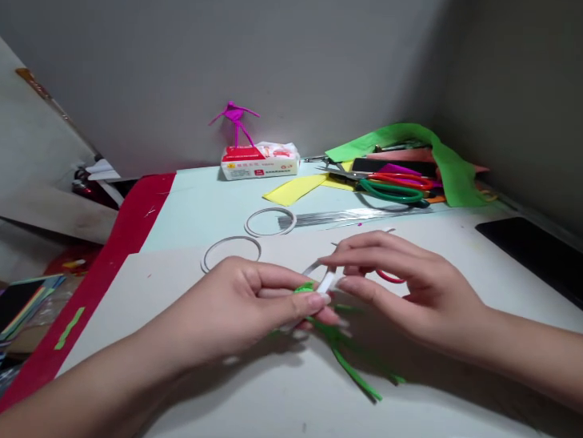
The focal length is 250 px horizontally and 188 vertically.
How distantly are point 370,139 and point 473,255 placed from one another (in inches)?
15.87

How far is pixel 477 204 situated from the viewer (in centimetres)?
41.0

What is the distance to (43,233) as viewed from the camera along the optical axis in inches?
49.29

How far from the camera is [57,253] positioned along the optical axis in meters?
1.37

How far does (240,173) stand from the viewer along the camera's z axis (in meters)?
0.53

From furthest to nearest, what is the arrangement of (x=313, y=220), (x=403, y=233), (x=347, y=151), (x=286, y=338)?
(x=347, y=151) → (x=313, y=220) → (x=403, y=233) → (x=286, y=338)

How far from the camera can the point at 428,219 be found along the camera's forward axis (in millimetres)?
393

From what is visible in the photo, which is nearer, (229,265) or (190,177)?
(229,265)

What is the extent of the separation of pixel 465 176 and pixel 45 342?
0.66m

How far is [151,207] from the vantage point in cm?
49.0

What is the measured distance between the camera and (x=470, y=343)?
17.3cm

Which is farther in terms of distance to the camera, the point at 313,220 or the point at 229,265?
the point at 313,220

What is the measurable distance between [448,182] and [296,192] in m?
0.27

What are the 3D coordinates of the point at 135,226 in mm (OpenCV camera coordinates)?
(-284, 16, 453)

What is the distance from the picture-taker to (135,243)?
0.41 meters

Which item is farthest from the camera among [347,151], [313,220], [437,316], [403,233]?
[347,151]

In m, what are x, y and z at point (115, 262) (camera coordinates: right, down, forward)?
(-0.264, 0.084, 0.381)

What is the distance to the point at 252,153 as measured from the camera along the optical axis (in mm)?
506

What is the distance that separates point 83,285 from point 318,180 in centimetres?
44.1

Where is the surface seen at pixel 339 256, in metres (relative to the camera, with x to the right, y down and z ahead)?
(0.037, 0.038, 0.200)

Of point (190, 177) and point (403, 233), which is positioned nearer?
point (403, 233)

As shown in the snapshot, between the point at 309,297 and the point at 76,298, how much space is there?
0.34 m

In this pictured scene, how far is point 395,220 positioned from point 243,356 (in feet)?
0.99
